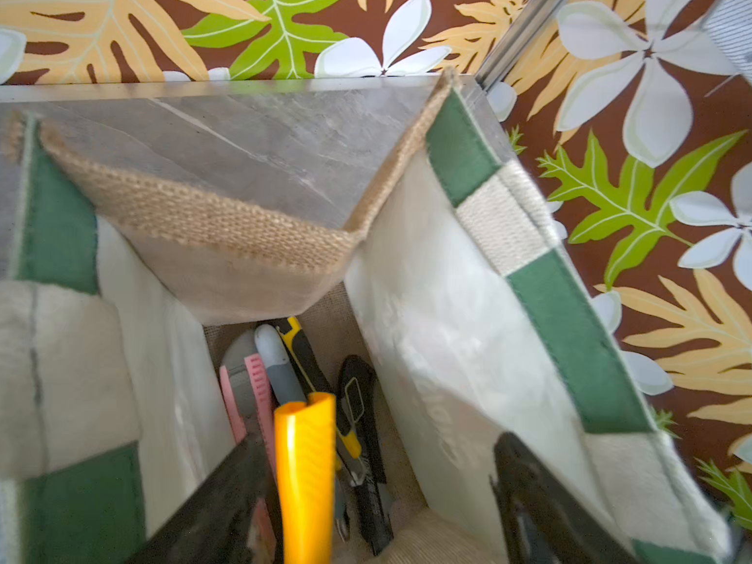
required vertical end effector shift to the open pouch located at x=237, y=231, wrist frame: 0.051 m up.
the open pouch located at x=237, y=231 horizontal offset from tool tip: 0.044 m to the left.
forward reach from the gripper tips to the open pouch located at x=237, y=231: 0.034 m.
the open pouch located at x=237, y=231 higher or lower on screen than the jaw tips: Higher.
